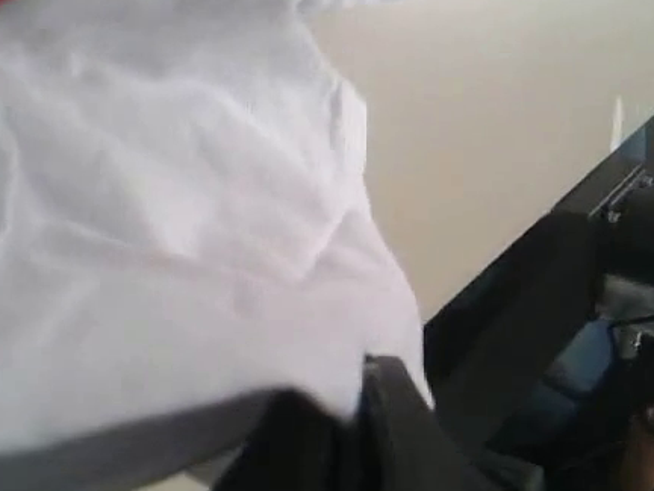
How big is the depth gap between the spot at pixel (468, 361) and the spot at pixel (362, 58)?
It's 16.1 centimetres deeper.
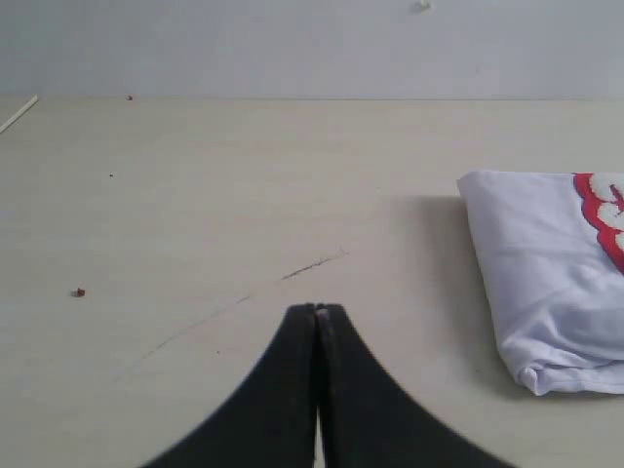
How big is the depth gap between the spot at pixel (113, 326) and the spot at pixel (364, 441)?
It's 27.5 centimetres deeper.
